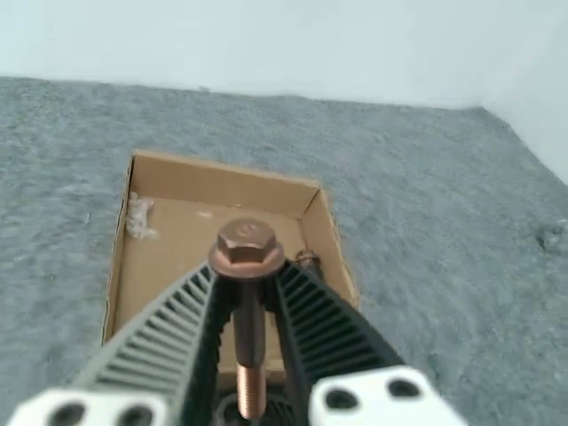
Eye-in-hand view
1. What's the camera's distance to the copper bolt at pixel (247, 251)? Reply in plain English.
Measured from the camera, the copper bolt at pixel (247, 251) is 10.2 centimetres away.
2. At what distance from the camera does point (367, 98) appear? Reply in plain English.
From the look of it, point (367, 98) is 56.8 centimetres from the camera.
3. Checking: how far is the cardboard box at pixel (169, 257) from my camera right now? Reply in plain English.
The z-distance from the camera to the cardboard box at pixel (169, 257) is 28.8 centimetres.
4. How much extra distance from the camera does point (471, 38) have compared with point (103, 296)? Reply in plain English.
Depth-wise, point (471, 38) exceeds point (103, 296) by 30.0 centimetres.
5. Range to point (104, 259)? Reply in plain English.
The distance between the lens and point (104, 259) is 27.3 centimetres.
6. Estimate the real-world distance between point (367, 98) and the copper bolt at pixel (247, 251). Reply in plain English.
As the crow flies, point (367, 98) to the copper bolt at pixel (247, 251) is 51.4 centimetres.
